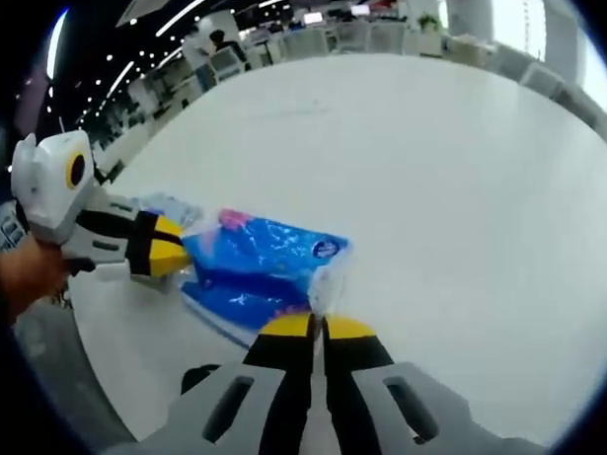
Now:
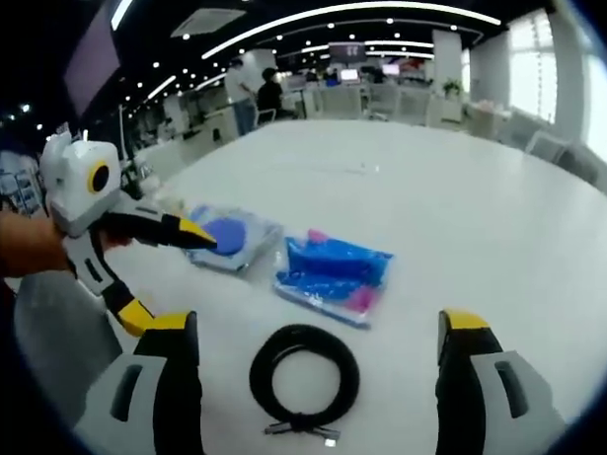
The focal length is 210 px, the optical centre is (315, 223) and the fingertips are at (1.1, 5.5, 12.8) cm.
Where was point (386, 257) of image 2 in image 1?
[334, 245]
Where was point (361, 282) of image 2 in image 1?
[284, 300]
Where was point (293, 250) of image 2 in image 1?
[196, 255]
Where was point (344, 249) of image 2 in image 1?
[265, 245]
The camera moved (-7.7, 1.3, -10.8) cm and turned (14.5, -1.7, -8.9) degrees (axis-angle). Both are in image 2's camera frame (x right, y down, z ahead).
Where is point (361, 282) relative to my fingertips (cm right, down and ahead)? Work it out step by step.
In image 1: (284, 300)
Lens distortion: small
Corrected for the turn = (284, 300) rotated by (-14.5, 1.7, 8.9) degrees = (269, 361)
Parallax in x = 269 - 361 = -92 px
Pixels from centre = 269 - 315 = -46 px
Depth = (focal length * move right - pixels from centre * move ahead) / parallax = (210 * (-7.7) - (-46) * (-10.8)) / (-92) = (-1617 - 496.8) / (-92) = -2113.8 / (-92) = 23.0 cm
Right of the camera ~ 5.3 cm
Down from the camera ~ 6.8 cm
From the fingertips = (right, down, depth) - fingertips = (5.3, 6.8, 23.0) - (1.1, 5.5, 12.8) = (4.2, 1.3, 10.2) cm
Between the fingers? no
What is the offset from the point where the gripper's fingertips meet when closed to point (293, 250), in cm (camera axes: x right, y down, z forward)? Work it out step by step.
In image 1: (196, 255)
Lens distortion: too large to triangulate
Depth by eye ~ 25.6 cm
Right of the camera = (x - centre x) * depth / focal length = (293 - 315) * 25.6 / 210 = -2.7 cm
Down from the camera = (y - centre y) * depth / focal length = (250 - 223) * 25.6 / 210 = 3.3 cm
From the fingertips = (right, down, depth) - fingertips = (-2.7, 3.3, 25.6) - (1.1, 5.5, 12.8) = (-3.8, -2.2, 12.8) cm
Between the fingers? no
